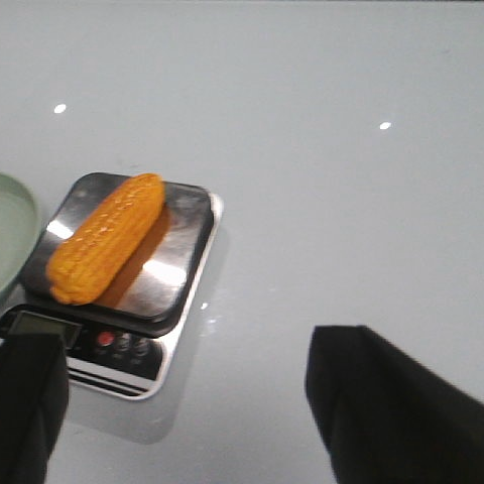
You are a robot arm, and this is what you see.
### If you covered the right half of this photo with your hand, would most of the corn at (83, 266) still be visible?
yes

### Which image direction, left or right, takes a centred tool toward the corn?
left

